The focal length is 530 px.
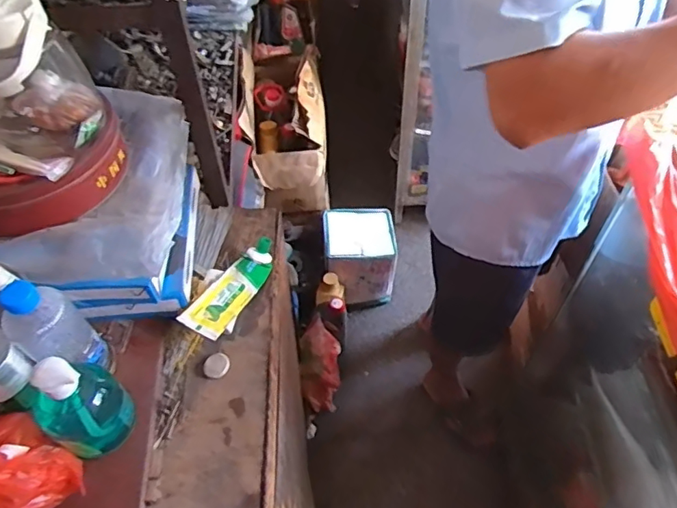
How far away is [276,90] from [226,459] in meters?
1.157

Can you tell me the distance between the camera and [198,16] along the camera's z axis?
1294mm

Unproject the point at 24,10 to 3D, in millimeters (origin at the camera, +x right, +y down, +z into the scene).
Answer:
(-306, -237, 529)

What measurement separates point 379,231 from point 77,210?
1018 mm

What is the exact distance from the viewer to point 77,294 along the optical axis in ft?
2.184

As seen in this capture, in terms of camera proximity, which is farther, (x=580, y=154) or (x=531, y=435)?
(x=531, y=435)

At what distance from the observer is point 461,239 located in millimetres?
868

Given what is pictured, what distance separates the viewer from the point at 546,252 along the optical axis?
0.883m

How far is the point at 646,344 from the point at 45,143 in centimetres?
80.4

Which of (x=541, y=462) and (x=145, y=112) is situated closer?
(x=145, y=112)

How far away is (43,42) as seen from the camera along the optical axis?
54.9 centimetres

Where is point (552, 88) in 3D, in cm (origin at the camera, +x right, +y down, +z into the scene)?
(20.2, -15.6, 48.9)

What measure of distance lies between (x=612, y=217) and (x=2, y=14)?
81.7 cm

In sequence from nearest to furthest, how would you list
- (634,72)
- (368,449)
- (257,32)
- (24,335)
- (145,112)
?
(634,72)
(24,335)
(145,112)
(368,449)
(257,32)

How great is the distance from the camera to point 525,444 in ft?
4.384

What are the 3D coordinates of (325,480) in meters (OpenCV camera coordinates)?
(-0.034, 0.614, 1.432)

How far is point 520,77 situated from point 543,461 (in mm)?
1091

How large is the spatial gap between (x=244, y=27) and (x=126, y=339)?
0.951m

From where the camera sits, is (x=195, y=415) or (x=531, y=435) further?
(x=531, y=435)

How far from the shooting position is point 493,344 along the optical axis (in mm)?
1116

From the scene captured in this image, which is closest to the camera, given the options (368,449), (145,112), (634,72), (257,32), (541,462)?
(634,72)

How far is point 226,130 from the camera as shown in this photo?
1110mm

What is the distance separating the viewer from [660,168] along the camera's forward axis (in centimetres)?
66.0
